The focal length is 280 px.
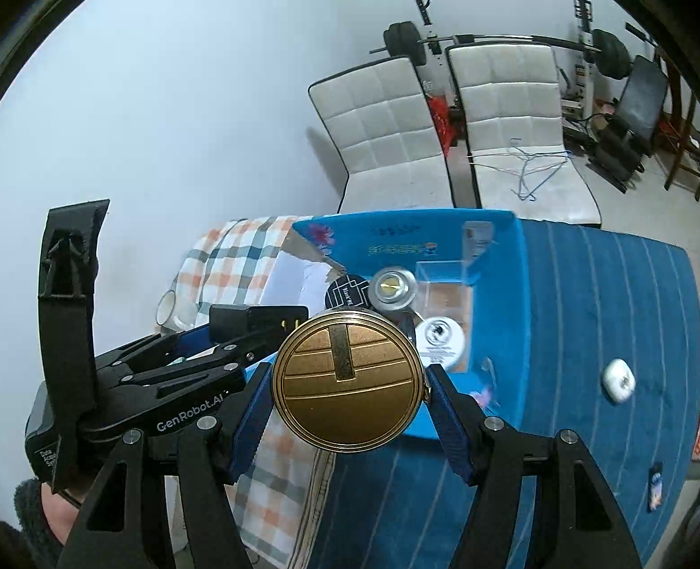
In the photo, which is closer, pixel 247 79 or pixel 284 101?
pixel 247 79

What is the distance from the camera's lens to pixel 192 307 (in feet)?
1.975

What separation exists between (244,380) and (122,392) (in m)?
0.060

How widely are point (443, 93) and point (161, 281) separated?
189.2cm

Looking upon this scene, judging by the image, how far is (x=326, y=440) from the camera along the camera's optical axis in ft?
0.338

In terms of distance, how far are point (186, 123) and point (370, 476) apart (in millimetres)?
916

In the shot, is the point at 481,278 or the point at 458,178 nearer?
the point at 481,278

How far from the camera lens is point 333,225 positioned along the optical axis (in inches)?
15.50

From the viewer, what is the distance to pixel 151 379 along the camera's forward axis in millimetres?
102

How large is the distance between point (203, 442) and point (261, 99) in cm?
107.4

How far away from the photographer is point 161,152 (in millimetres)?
543

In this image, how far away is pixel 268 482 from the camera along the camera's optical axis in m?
0.353

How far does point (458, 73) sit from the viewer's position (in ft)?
2.092

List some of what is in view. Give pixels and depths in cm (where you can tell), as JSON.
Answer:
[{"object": "blue striped cloth", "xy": [598, 305]}, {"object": "white earbud case", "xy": [617, 380]}, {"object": "gold round lock", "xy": [346, 382], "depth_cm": 10.7}]

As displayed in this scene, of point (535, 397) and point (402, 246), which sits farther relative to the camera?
point (402, 246)

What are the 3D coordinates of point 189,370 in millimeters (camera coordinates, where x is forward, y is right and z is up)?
(113, -78, -41)

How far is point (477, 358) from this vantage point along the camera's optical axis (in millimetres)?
305

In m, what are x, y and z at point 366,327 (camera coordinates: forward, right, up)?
(0.112, 0.007, -0.018)
